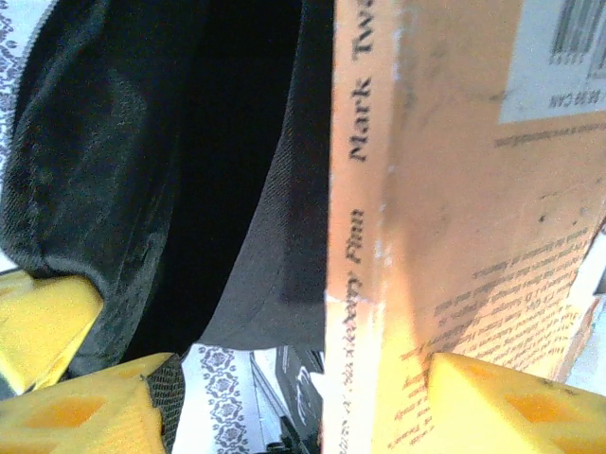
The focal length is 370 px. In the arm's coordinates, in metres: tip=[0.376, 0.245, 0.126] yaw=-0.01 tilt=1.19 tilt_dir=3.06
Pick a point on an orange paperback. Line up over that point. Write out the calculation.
Orange paperback: at (445, 189)
Where the gripper would land: (597, 283)
Offset right in the image ≈ 0.014 m, ignoring height (the point only appears left of the landing spot because of the viewpoint)
Offset up in the image ≈ 0.048 m
Image right, in the arm's axes = (cos(yaw), sin(yaw)) = (cos(-0.01), sin(-0.01)) = (1.000, -0.010)
Image up, in the arm's axes = (-sin(yaw), cos(yaw)) = (0.010, 1.000)
Move = offset right × image right + offset up × image up = 0.014 × (1.000, -0.010) + 0.048 × (0.010, 1.000) = (0.014, 0.048) m
Target = tip + move = (0.376, 0.245) + (0.014, 0.048) = (0.390, 0.293) m
Distance to move = √(0.014² + 0.048²) = 0.050 m
Lined up already (within 0.02 m)? 0.050 ≥ 0.02, so no
